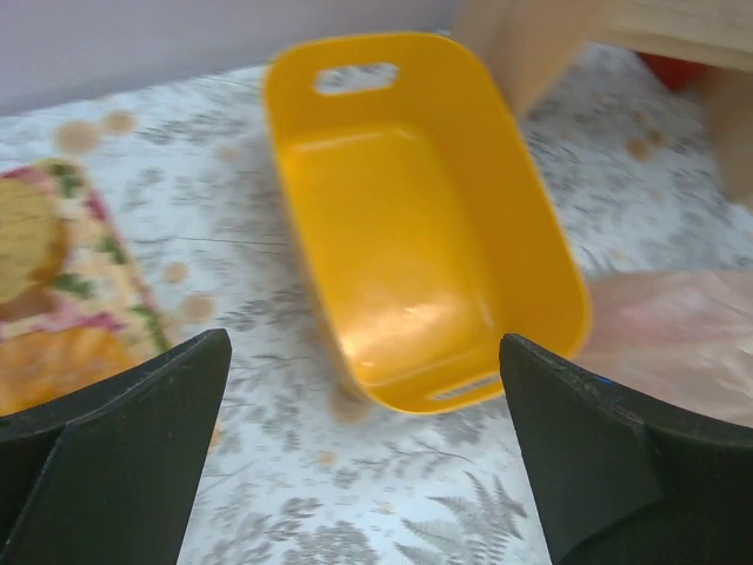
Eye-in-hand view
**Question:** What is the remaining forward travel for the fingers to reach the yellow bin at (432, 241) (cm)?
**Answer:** 26.1

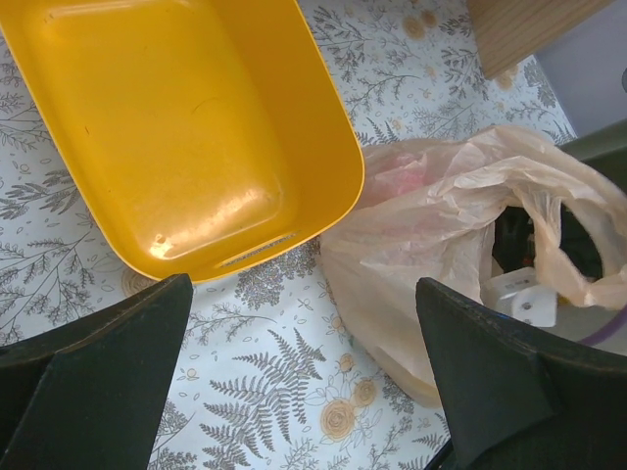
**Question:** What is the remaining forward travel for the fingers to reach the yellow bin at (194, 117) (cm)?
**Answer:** 25.7

